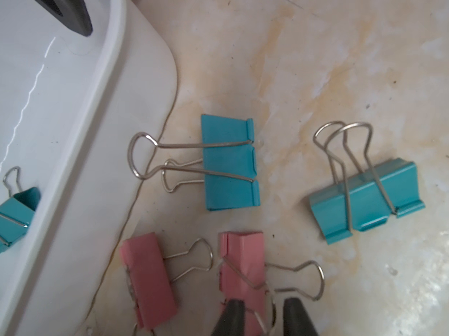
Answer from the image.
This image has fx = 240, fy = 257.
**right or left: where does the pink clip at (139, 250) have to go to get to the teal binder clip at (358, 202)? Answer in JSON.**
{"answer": "right"}

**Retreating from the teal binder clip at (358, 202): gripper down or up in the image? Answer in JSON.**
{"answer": "down"}

